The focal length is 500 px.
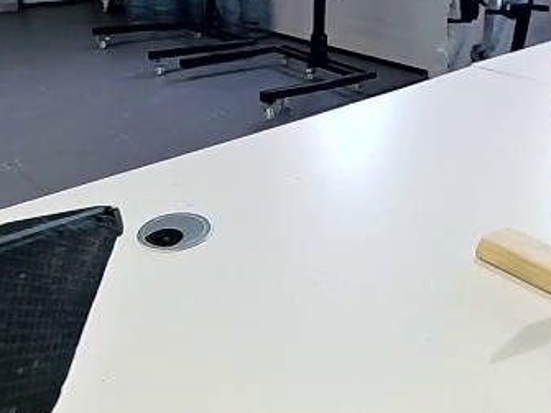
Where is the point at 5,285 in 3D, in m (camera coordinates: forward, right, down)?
(0.074, -0.035, 0.010)

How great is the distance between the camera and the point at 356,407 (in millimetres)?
277

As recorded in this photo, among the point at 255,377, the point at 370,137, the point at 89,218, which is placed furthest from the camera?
the point at 370,137

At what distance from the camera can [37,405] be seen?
8.2 centimetres

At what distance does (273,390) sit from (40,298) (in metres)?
0.230

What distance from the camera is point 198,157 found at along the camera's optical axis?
0.556m

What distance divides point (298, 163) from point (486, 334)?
28.2 centimetres

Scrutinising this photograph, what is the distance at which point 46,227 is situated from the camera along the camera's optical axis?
8.4 cm

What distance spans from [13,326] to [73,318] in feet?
0.051

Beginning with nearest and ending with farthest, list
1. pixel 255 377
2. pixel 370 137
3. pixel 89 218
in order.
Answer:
pixel 89 218, pixel 255 377, pixel 370 137

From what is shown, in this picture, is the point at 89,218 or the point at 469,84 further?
the point at 469,84

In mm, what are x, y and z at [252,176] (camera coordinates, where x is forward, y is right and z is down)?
(512, -22, -30)

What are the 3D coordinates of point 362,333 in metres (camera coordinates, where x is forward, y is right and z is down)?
(0.324, 0.057, 0.083)

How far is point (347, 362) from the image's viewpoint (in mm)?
303

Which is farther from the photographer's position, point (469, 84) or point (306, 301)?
point (469, 84)

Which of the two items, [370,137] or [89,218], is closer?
[89,218]

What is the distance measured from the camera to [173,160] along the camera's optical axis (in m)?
0.549

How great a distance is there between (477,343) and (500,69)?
72.2 centimetres

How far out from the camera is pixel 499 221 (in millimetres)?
429

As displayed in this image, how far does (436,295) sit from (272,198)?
0.188 metres

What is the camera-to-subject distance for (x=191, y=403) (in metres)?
0.289

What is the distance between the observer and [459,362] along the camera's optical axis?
11.63 inches

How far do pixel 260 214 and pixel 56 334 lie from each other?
36.8 centimetres
